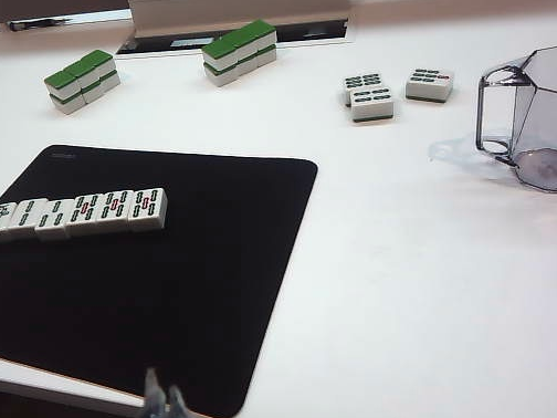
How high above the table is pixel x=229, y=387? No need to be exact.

0 mm

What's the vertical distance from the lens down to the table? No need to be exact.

345 mm

